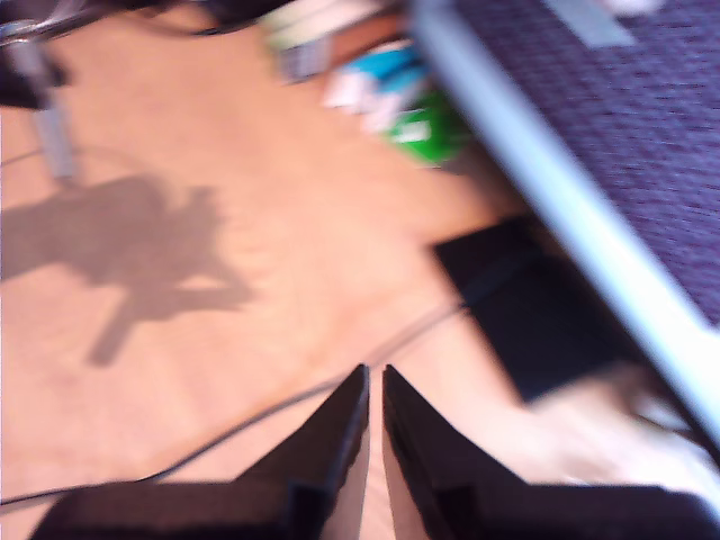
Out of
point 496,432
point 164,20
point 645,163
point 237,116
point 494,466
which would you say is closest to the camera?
point 494,466

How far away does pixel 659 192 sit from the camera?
0.320 meters

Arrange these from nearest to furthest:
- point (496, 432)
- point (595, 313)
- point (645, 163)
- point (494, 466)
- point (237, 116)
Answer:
point (494, 466)
point (645, 163)
point (496, 432)
point (595, 313)
point (237, 116)

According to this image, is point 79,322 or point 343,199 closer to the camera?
point 79,322

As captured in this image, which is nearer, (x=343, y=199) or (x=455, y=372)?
(x=455, y=372)

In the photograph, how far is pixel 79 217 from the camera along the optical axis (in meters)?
0.488

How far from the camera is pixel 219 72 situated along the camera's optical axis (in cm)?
61.9

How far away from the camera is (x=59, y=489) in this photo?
36.8 cm

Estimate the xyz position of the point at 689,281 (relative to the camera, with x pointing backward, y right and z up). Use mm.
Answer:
(-318, 199, -7)

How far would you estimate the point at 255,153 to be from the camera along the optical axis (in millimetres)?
561

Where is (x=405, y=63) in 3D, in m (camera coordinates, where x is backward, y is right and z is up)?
(-0.594, 0.045, 0.239)

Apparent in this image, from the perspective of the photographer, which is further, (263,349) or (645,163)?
(263,349)

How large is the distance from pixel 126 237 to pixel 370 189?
24.8 centimetres

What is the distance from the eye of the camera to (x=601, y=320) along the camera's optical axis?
499 mm

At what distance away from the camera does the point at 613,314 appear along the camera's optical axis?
371 mm

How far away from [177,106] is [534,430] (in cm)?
50.2

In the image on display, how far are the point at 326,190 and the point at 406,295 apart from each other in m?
0.147

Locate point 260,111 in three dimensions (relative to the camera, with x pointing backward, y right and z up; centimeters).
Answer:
(-59.5, -12.3, 18.3)

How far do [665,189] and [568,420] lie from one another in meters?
0.224

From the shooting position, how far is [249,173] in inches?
21.42

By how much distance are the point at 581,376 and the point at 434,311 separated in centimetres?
14.3

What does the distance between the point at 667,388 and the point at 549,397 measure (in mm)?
121

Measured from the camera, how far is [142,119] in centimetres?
56.2
